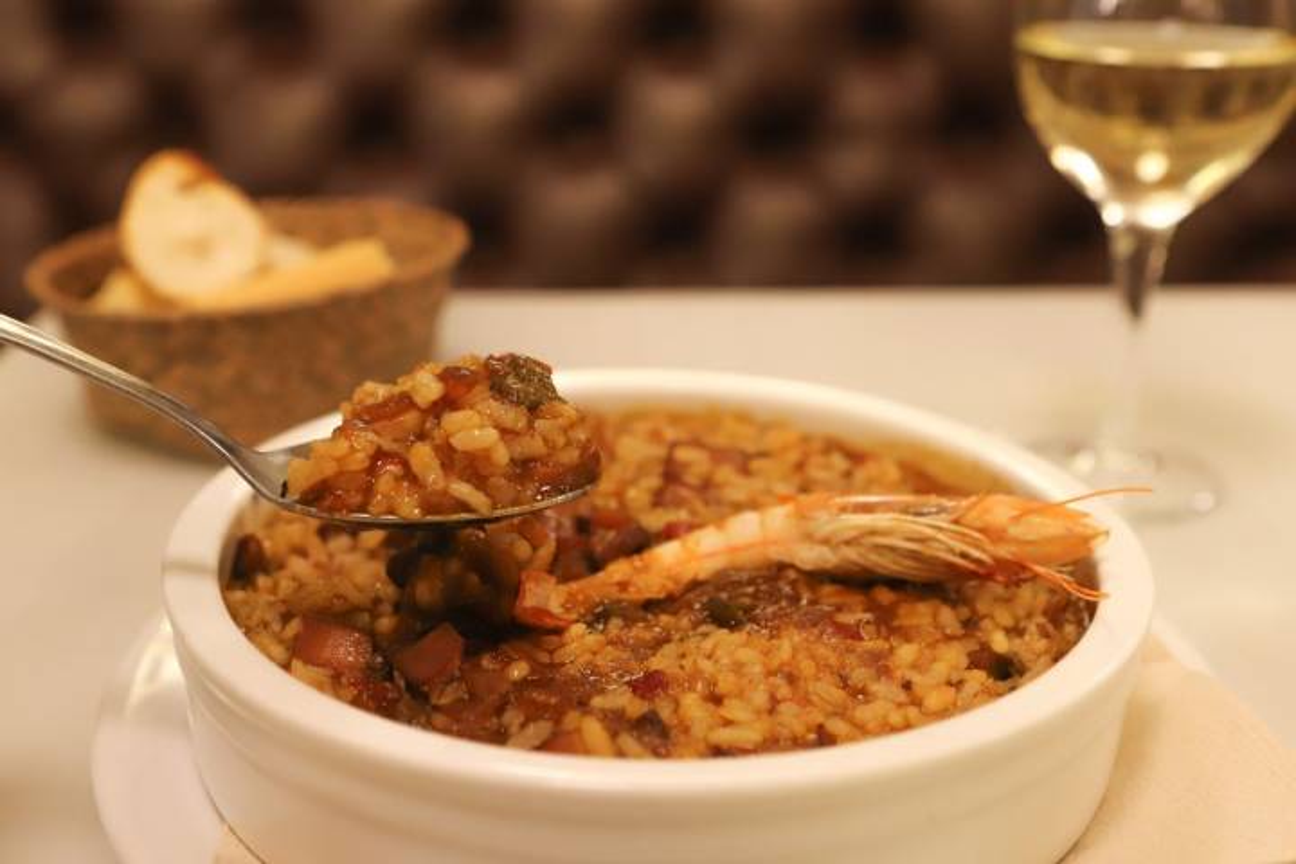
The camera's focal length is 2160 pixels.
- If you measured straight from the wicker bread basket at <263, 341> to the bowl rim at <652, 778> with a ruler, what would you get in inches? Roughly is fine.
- ~10 in
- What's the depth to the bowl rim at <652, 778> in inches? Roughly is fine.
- ~15 in
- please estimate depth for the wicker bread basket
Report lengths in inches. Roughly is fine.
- ~23 in
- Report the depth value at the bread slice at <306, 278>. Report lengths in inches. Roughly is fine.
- ~24 in
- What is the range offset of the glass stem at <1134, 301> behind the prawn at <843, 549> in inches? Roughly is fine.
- ~6 in
